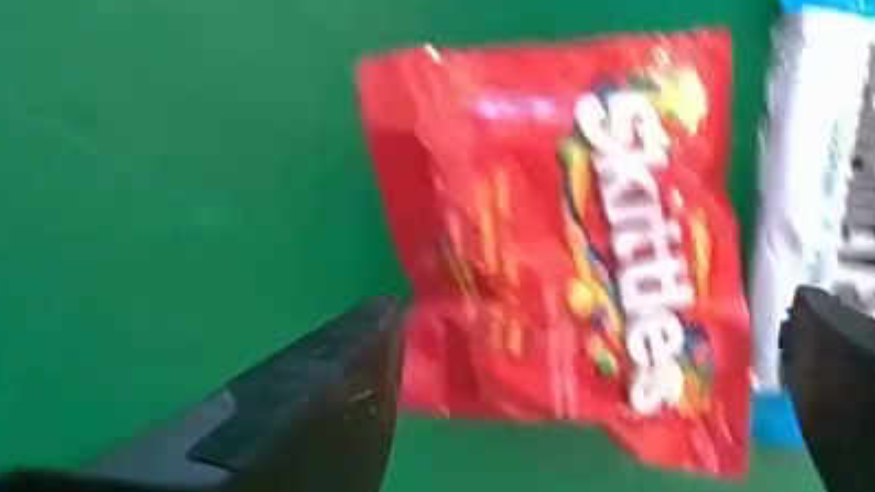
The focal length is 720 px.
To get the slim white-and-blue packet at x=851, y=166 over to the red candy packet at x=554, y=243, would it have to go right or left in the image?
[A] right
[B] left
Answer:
B
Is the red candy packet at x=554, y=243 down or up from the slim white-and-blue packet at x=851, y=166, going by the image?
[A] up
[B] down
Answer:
B
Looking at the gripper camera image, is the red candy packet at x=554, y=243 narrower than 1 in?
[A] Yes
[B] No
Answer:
B
